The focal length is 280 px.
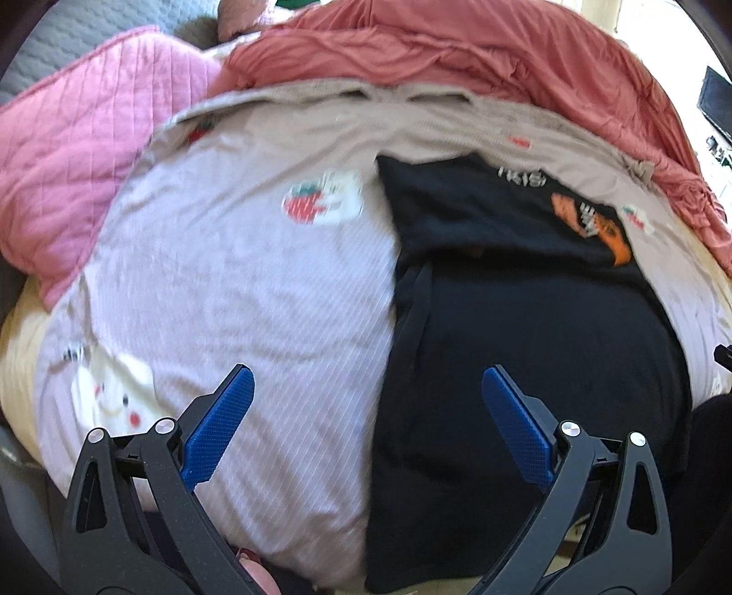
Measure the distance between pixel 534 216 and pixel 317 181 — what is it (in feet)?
0.845

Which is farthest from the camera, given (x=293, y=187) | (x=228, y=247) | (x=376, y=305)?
(x=293, y=187)

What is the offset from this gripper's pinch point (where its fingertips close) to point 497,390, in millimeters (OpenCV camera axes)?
(50, 3, -36)

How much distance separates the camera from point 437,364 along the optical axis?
17.6 centimetres

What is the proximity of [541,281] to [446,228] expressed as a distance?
0.107m

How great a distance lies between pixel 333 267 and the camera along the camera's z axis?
9.45 inches

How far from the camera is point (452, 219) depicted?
0.836 ft

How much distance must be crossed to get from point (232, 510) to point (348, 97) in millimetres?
613

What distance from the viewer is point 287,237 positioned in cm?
26.1

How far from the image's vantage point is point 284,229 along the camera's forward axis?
26.7 centimetres

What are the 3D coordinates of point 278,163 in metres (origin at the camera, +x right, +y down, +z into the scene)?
(-0.113, -0.167, 0.327)

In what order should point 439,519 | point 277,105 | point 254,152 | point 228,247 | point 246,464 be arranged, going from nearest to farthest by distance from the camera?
point 439,519
point 246,464
point 228,247
point 254,152
point 277,105

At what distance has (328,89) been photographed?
0.430 meters

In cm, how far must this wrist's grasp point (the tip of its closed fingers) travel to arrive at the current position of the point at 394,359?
4.8

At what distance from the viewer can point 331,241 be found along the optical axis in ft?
0.849

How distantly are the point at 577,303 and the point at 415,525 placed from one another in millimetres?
240

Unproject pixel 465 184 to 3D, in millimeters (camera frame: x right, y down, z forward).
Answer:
(111, -119, 282)

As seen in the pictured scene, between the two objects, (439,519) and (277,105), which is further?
(277,105)

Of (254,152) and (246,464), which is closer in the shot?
(246,464)

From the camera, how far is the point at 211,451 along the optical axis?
0.070 meters

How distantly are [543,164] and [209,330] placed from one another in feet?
1.762

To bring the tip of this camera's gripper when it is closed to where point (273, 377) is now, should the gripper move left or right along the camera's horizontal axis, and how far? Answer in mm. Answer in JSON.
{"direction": "left", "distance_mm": 62}

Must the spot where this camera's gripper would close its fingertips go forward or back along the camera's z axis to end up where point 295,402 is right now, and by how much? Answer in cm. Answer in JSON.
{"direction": "forward", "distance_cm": 4.1}

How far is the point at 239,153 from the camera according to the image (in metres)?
0.339

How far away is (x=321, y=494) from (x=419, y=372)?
10.1 cm

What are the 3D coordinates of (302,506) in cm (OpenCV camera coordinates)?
(-3.9, 13.3, 13.5)

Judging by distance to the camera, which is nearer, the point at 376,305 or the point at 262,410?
the point at 262,410
